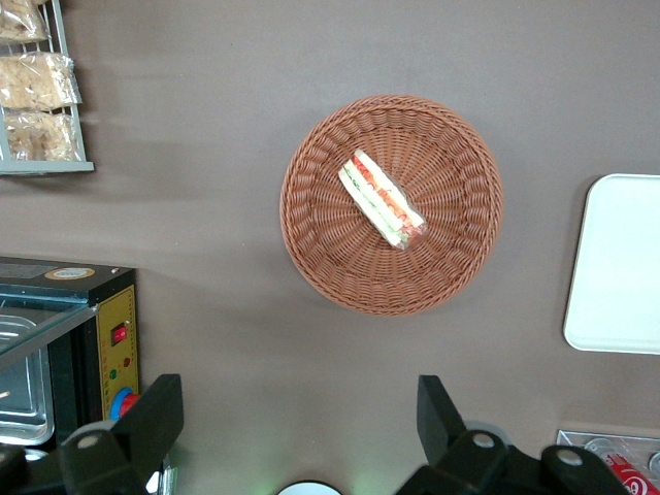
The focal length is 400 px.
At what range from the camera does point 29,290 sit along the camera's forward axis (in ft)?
1.69

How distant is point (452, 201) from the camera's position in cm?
56.6

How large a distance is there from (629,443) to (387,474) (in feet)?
1.29

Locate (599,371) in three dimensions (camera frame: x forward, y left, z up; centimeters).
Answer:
(62.2, -41.8, -18.6)

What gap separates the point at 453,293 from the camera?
553mm

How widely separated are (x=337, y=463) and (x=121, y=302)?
1.452ft

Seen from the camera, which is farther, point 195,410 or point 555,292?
point 195,410

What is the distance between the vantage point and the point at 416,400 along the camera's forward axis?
0.65 m

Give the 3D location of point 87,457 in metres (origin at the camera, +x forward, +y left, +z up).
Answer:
(0.098, 0.061, -0.051)

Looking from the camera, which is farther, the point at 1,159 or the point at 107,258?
the point at 107,258

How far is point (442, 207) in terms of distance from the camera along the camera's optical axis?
570mm

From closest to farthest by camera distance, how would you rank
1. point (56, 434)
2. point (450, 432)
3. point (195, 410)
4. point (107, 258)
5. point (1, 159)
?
point (450, 432), point (1, 159), point (56, 434), point (107, 258), point (195, 410)

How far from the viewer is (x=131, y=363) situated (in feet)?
2.06

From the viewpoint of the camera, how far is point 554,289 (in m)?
0.60

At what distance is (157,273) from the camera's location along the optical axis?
0.63 meters

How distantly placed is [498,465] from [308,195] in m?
0.50

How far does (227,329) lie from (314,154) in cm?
31.2
